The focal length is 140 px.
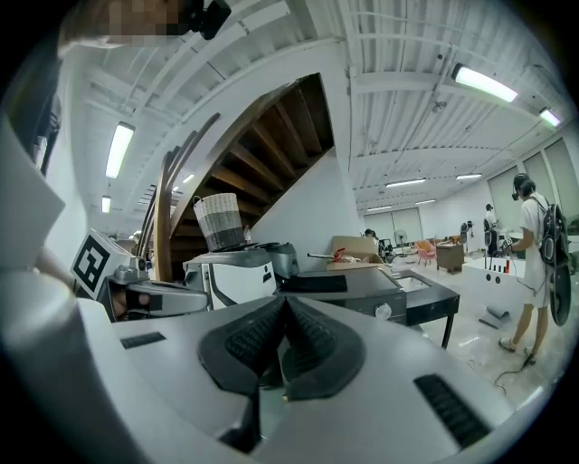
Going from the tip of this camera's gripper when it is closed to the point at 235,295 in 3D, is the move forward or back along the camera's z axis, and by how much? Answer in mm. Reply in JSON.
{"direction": "forward", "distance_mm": 700}

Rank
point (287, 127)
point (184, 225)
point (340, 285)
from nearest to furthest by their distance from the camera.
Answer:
point (340, 285)
point (287, 127)
point (184, 225)

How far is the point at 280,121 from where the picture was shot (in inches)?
44.70

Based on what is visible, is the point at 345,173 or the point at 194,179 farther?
the point at 345,173

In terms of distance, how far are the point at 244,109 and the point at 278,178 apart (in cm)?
105.1

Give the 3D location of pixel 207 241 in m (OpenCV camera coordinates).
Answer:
(-0.678, 0.096, 1.023)

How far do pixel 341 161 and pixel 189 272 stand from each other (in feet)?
8.20

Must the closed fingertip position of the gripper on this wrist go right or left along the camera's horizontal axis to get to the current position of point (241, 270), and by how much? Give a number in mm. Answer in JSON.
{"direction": "left", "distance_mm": 312}

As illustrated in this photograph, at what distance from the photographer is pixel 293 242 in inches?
81.83

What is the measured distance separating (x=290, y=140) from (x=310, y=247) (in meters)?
1.46

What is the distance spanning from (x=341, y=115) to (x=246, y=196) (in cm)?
152.6

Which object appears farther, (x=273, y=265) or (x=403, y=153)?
(x=403, y=153)

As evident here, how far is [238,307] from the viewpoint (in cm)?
7.9

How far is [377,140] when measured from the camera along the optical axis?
1.87m

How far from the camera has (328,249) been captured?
1945mm

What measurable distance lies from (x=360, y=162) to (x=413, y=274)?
223.7cm

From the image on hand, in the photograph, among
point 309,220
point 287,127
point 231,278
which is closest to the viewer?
point 231,278

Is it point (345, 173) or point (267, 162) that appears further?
point (345, 173)

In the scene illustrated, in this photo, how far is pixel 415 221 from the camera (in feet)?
14.78

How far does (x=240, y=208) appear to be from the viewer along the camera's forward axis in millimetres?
1754

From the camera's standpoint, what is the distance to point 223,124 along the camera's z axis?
1.08m

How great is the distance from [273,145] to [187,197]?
1046 millimetres

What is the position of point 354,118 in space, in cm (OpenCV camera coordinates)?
(72.8, -126.9, 121.6)

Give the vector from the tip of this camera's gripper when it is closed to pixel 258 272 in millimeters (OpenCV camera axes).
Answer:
(-219, 249, 828)

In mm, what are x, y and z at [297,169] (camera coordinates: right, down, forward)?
(111, -945, 2052)

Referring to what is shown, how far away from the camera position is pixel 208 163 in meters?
1.04

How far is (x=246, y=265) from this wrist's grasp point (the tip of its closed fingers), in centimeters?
84.4
